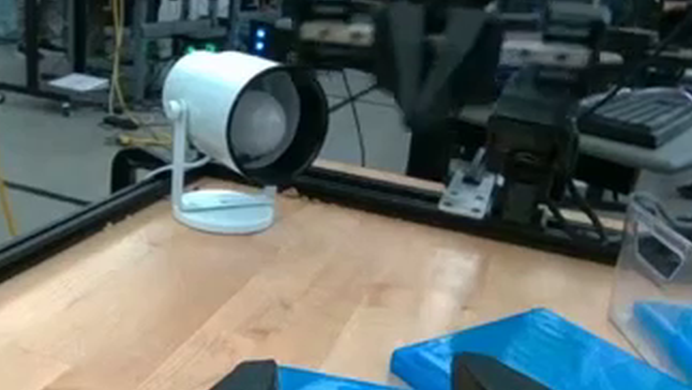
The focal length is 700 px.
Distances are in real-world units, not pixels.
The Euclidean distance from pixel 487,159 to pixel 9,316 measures 20 inches.
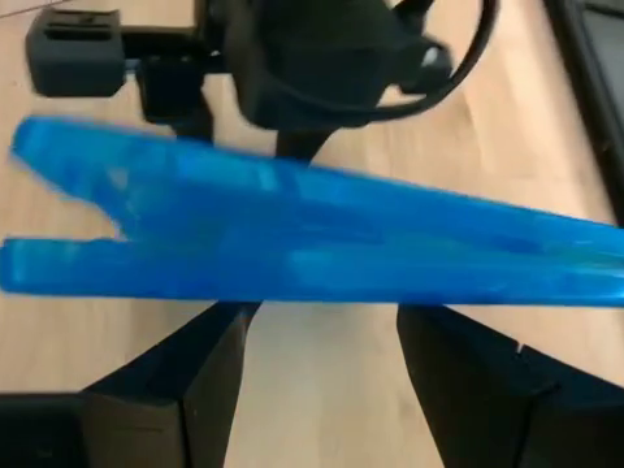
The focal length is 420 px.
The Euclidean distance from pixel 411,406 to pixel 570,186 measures 9 inches.
